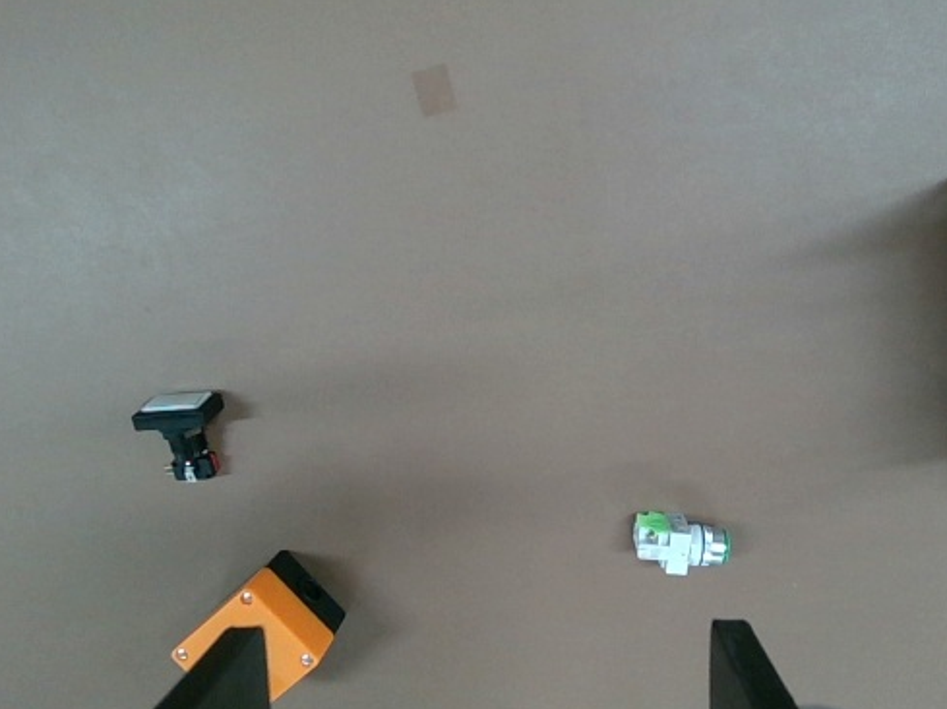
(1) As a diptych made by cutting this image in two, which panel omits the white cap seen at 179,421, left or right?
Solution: right
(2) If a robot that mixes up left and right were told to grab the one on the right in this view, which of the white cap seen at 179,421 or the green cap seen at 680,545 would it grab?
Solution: the white cap
